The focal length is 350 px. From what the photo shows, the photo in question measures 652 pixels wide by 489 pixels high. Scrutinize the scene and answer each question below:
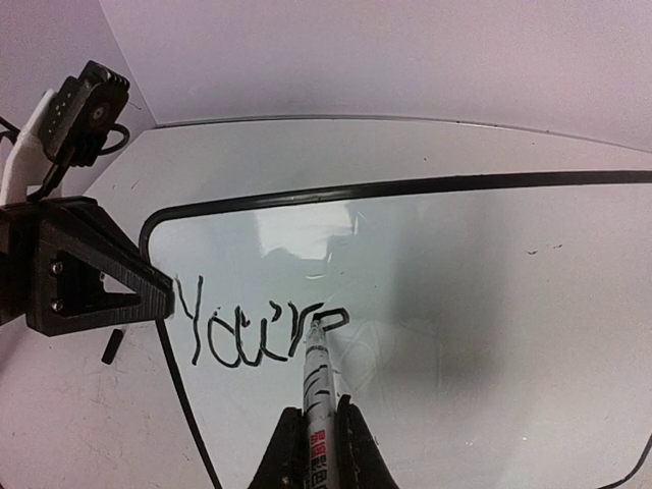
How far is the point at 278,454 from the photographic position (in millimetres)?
66

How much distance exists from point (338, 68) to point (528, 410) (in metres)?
0.563

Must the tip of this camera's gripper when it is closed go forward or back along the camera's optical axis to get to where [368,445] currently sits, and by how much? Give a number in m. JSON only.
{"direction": "back", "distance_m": 0.025}

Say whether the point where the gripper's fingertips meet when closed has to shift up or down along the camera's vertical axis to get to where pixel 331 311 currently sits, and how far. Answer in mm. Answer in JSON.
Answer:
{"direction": "up", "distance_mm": 24}

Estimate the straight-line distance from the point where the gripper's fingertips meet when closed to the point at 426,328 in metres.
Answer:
0.065

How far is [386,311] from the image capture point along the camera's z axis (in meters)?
0.141

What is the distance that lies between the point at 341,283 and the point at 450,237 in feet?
0.153

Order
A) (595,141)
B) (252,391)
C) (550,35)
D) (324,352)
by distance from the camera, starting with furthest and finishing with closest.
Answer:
1. (595,141)
2. (550,35)
3. (252,391)
4. (324,352)

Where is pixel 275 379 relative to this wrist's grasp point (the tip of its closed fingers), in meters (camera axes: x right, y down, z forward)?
(-0.023, 0.012, 0.066)

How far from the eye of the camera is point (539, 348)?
0.132 metres

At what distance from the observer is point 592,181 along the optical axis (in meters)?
0.110

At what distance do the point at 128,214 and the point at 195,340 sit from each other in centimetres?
44.8

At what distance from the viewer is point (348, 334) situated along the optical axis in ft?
0.481

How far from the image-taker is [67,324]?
14.5 cm

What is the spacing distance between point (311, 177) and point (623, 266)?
0.398 m

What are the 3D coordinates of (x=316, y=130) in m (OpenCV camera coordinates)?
(-0.004, -0.191, 0.557)

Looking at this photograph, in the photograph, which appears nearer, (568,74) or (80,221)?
(80,221)

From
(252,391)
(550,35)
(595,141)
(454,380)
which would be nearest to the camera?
(454,380)

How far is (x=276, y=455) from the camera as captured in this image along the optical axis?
66 millimetres

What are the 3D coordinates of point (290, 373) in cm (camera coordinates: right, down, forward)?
(-1.3, 5.9, 15.7)

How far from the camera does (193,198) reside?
50.3 centimetres

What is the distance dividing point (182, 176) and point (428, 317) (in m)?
0.519

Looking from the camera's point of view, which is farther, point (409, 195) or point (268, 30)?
point (268, 30)

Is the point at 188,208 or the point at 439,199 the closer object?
the point at 439,199

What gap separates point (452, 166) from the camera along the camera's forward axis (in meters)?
0.431

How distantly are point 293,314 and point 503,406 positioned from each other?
11.2 centimetres

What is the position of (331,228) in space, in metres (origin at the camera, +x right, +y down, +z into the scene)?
(0.005, -0.007, 0.134)
